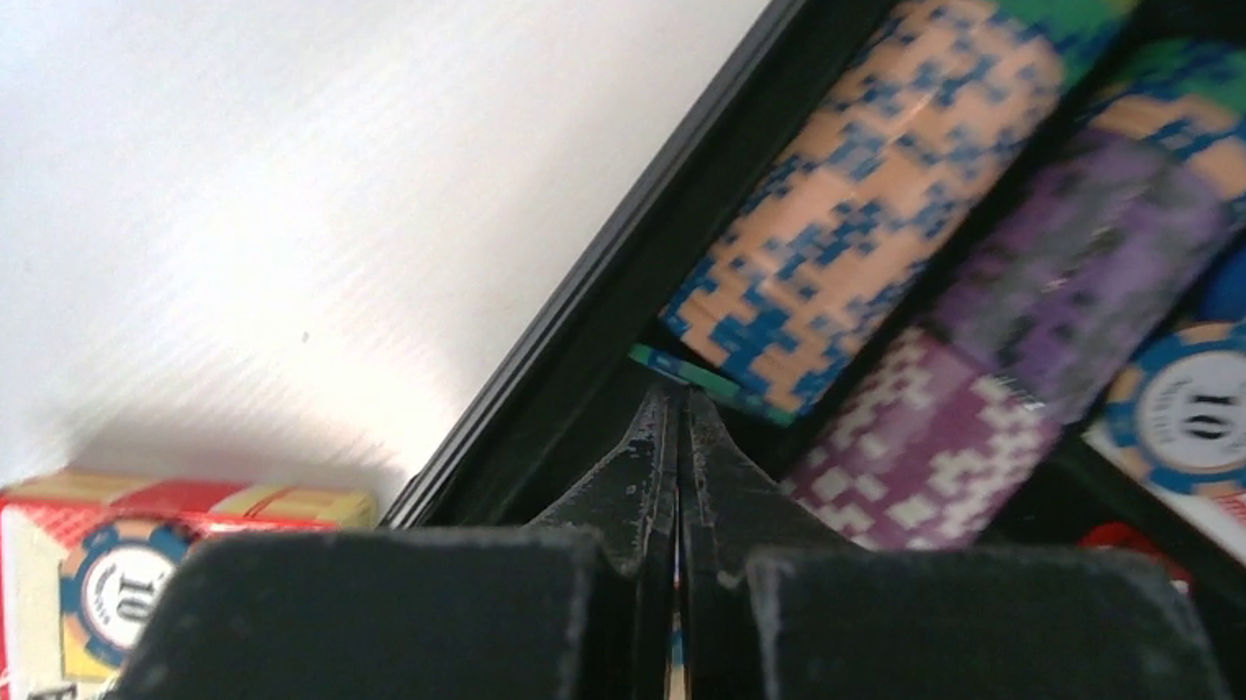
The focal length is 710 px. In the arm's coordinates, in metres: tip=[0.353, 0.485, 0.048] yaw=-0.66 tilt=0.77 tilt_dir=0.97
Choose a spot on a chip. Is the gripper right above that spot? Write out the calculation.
Chip: at (1209, 410)
Going straight down, the gripper lands at: (687, 364)
Offset right in the image ~ 0.112 m
Offset up in the image ~ -0.003 m
Image right, in the arm's axes = (cos(yaw), sin(yaw)) = (cos(-0.66), sin(-0.66)) = (0.790, -0.613)
Image up, in the arm's axes = (-sin(yaw), cos(yaw)) = (0.613, 0.790)
Move = offset right * image right + offset up * image up = 0.112 * (0.790, -0.613) + (-0.003) * (0.613, 0.790) = (0.087, -0.071) m
Target = tip + move = (0.353, 0.485) + (0.087, -0.071) = (0.440, 0.414) m
Distance to move = sqrt(0.087**2 + (-0.071)**2) = 0.112 m
Lined up (within 0.02 m)? 0.112 >= 0.02, so no
